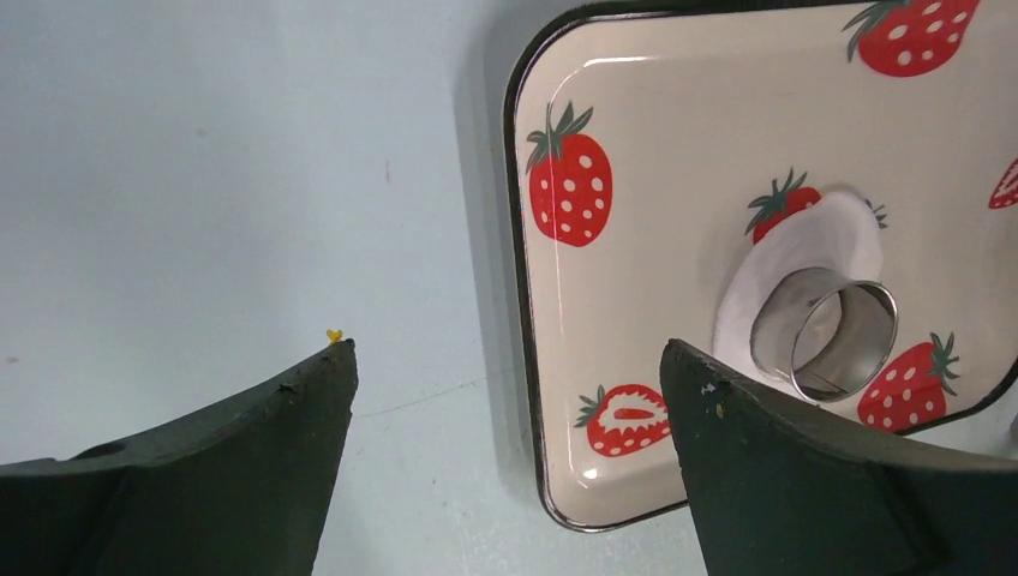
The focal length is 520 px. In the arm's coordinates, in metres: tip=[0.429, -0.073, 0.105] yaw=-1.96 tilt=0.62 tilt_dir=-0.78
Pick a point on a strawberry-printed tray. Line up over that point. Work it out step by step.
Strawberry-printed tray: at (698, 119)
Going straight down, the gripper lands at: (454, 271)
Offset right in the image ≈ 0.118 m
Offset up in the image ≈ 0.067 m
Image right, in the arm's axes = (cos(yaw), sin(yaw)) = (cos(-1.96), sin(-1.96)) = (-0.379, -0.925)
Image up, in the arm's axes = (-sin(yaw), cos(yaw)) = (0.925, -0.379)
Move = offset right × image right + offset up × image up = 0.118 × (-0.379, -0.925) + 0.067 × (0.925, -0.379) = (0.017, -0.135) m
Goal = tip + move = (0.429, -0.073) + (0.017, -0.135) = (0.446, -0.208) m
Length of the move = √(0.017² + (-0.135)²) = 0.136 m
Lined up already (within 0.02 m)? 0.136 ≥ 0.02, so no
